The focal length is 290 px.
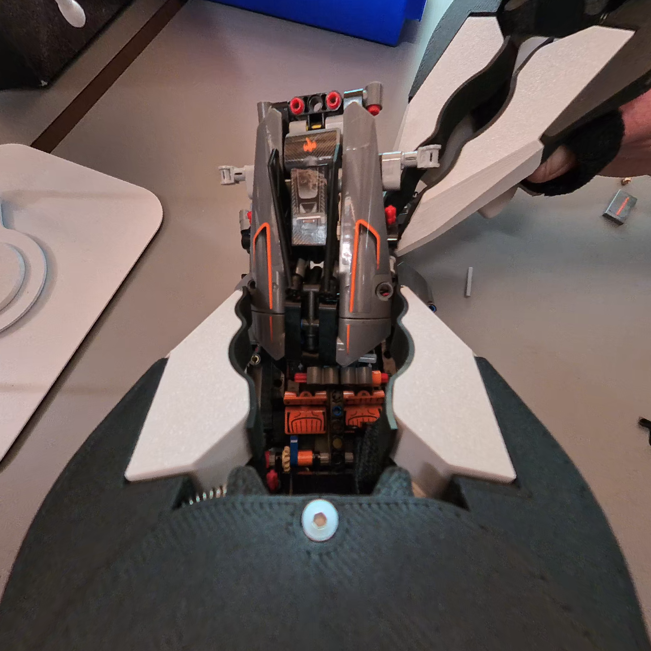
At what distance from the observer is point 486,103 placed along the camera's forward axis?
0.455 feet

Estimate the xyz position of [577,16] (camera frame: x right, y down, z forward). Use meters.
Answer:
(0.097, -0.120, 0.111)

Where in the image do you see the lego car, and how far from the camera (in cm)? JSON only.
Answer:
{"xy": [318, 241], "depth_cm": 12.9}

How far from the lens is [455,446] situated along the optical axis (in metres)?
0.066

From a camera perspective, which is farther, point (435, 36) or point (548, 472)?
point (435, 36)

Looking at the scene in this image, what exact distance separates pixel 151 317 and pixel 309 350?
0.132 metres

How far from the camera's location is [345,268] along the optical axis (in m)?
0.124

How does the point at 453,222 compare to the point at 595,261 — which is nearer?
the point at 453,222

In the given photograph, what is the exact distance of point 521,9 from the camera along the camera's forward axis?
117 millimetres

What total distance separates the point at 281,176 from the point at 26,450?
0.218 m

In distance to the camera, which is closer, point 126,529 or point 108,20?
point 126,529

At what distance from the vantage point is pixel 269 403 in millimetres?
158

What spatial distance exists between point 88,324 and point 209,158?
0.530 feet

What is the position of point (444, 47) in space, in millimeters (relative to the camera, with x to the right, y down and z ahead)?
(54, -127, 131)

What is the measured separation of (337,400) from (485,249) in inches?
6.84

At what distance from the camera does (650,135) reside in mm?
130

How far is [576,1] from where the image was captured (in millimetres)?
107

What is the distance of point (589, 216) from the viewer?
0.242m
